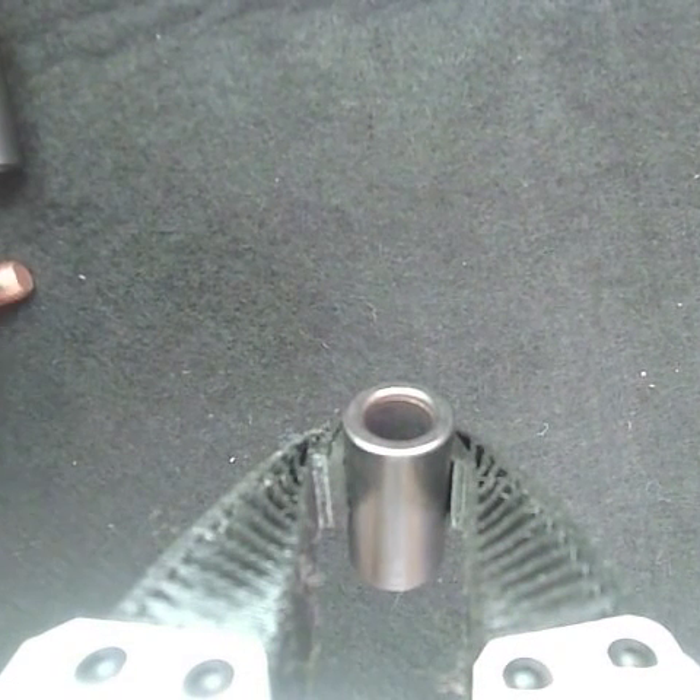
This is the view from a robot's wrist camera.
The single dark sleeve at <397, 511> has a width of 2 centimeters.
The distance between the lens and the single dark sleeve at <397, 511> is 12 centimeters.
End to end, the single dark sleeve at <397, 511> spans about 4 centimeters.
